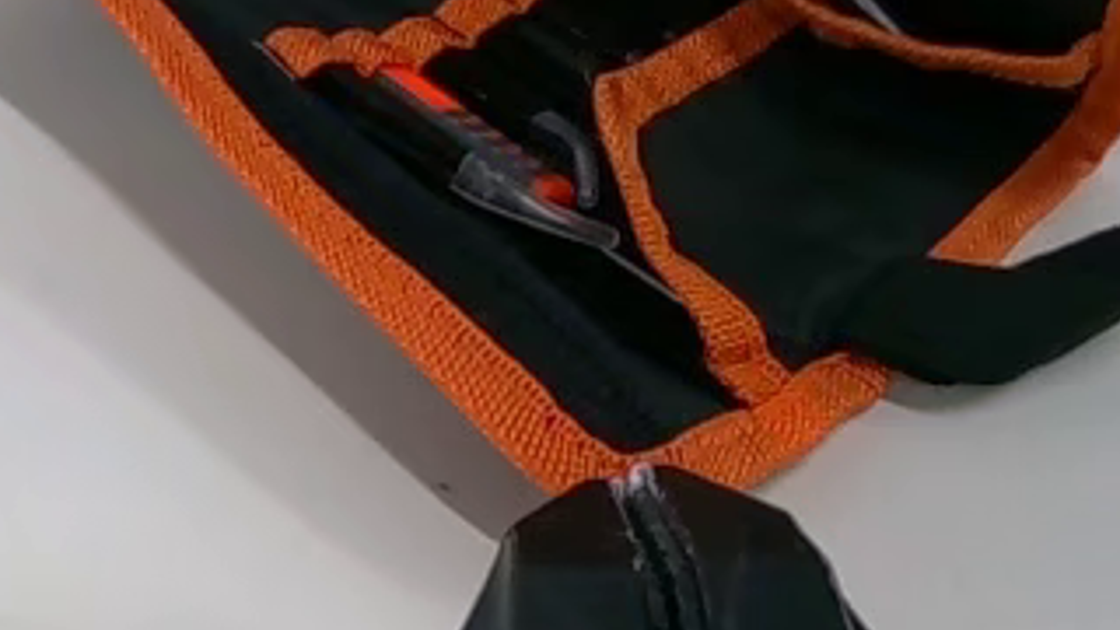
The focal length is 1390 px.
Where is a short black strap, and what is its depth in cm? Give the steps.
Position in the image: (946, 323)
Opposite edges: (1002, 266), (1020, 376)
Size in pixels = √((1020 - 1002)² + (376 - 266)²) = 111 px
Physical size ≈ 1.6 cm
Distance from the camera = focal length · physical size / size in pixels = 1390 · 1.6 / 111 = 20.0 cm
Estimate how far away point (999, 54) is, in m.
0.22
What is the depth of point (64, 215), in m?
0.20
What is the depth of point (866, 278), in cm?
20.2
